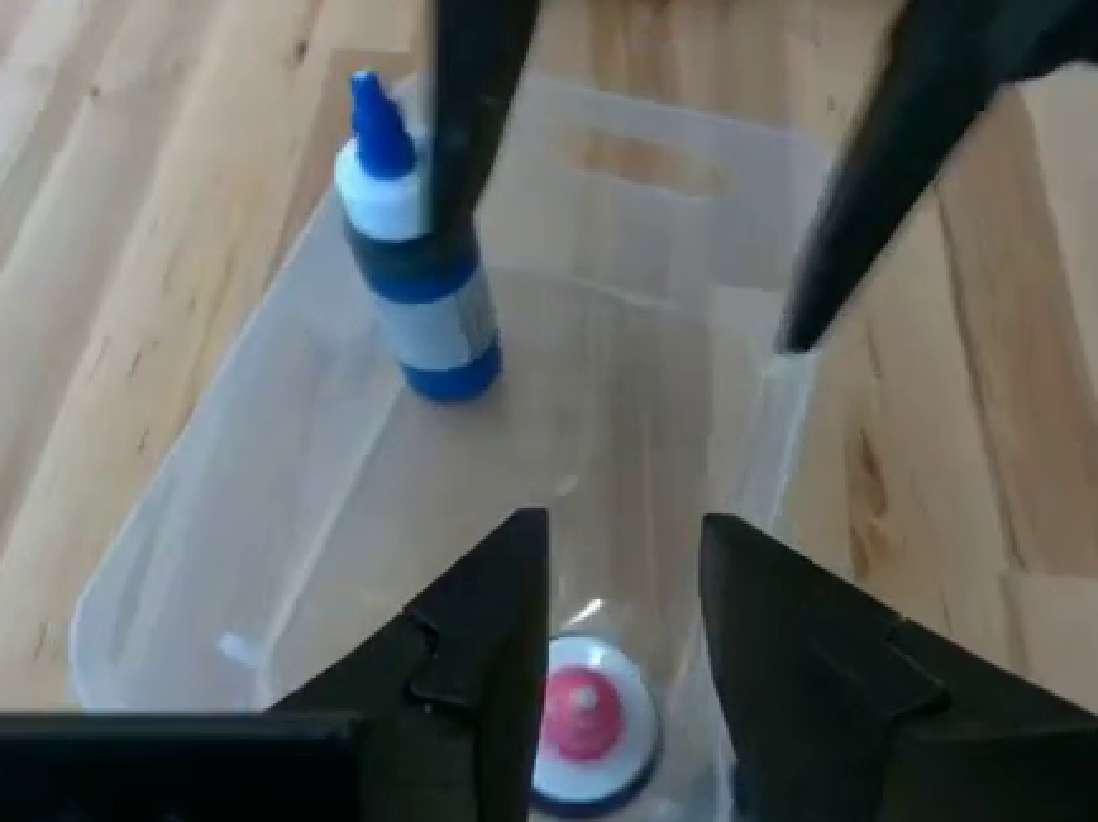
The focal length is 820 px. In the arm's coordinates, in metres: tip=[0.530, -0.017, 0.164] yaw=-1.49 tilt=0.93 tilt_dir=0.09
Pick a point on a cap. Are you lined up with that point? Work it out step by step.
Cap: pixel (590, 706)
Spot straight below the gripper: (613, 753)
Gap right in the image ≈ -0.006 m
Gap up in the image ≈ 0.012 m
Image right, in the arm's axes = (cos(yaw), sin(yaw)) = (cos(-1.49), sin(-1.49)) = (0.081, -0.997)
Image up, in the arm's axes = (-sin(yaw), cos(yaw)) = (0.997, 0.081)
Move = gap right × image right + gap up × image up = -0.006 × (0.081, -0.997) + 0.012 × (0.997, 0.081) = (0.011, 0.007) m
Goal = tip + move = (0.530, -0.017) + (0.011, 0.007) = (0.541, -0.010) m
Distance to move = √(0.011² + 0.007²) = 0.013 m
Lined up (within 0.02 m)? 0.013 < 0.02, so yes
